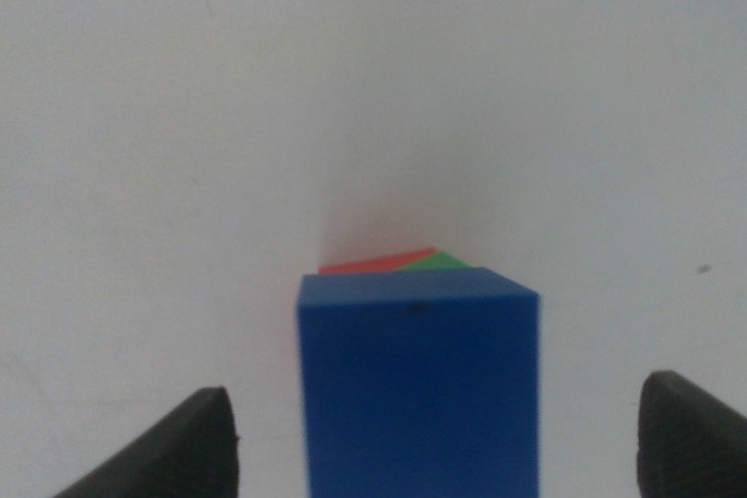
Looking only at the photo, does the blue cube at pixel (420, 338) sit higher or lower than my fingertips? higher
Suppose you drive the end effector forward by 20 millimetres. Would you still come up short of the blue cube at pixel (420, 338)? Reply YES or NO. YES
